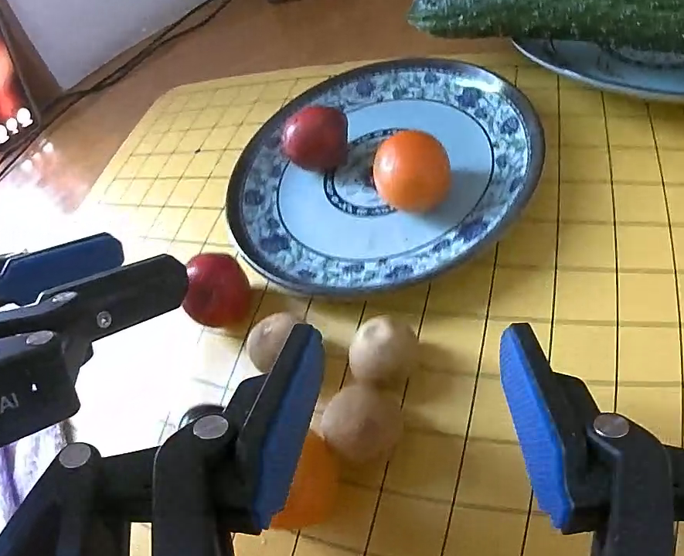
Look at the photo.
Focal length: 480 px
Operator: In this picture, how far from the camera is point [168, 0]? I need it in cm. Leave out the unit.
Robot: 46.1
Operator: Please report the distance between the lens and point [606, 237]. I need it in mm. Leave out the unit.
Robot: 164
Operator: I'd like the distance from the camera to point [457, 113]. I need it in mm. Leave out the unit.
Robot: 221
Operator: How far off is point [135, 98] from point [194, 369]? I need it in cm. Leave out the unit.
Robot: 30.1
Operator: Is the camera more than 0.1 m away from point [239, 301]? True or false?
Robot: true
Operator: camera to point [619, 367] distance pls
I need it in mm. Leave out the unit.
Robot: 137
